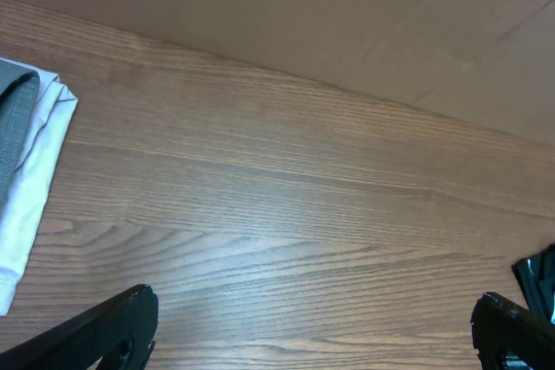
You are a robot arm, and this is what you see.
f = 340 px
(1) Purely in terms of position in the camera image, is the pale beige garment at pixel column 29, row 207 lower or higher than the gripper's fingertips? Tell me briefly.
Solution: The pale beige garment at pixel column 29, row 207 is higher in the camera image.
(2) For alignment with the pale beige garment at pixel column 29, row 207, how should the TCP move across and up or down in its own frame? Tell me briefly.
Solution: It's 0.284 m left and 0.089 m down.
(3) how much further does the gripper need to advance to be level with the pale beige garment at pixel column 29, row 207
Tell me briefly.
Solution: Looks like 0.211 m.
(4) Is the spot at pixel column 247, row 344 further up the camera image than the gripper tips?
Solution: No.
